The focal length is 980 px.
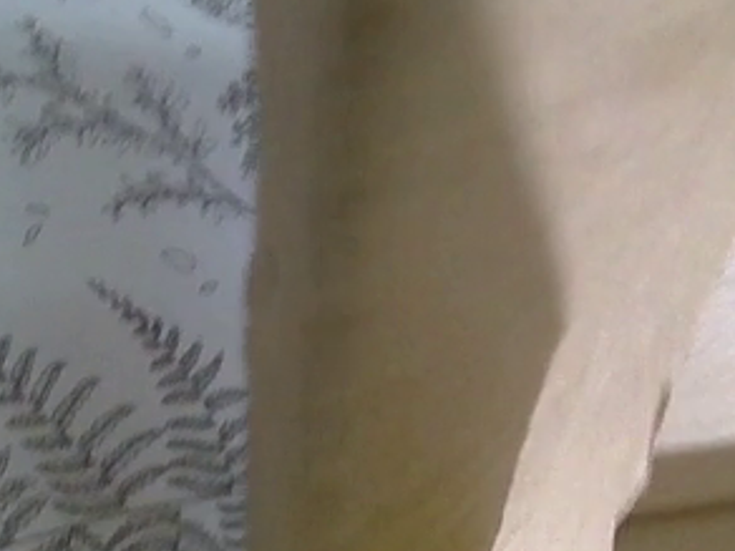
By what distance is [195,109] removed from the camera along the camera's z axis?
23.5 centimetres

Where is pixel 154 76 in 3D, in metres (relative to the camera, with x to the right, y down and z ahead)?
(-0.051, -0.047, 0.231)

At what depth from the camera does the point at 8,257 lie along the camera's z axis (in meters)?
0.20

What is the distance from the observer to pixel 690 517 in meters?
0.19

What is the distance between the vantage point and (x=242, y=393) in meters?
0.22

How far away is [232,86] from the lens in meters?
0.24

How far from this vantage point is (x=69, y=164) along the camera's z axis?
0.21 m

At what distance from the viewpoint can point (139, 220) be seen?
0.22 m

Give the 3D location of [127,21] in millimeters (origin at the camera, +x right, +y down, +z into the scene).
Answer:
(-58, -61, 231)

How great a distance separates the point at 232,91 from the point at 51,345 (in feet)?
0.27

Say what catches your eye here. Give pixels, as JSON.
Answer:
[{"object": "paper box", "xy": [446, 200]}]

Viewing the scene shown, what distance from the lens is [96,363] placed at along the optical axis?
8.05 inches
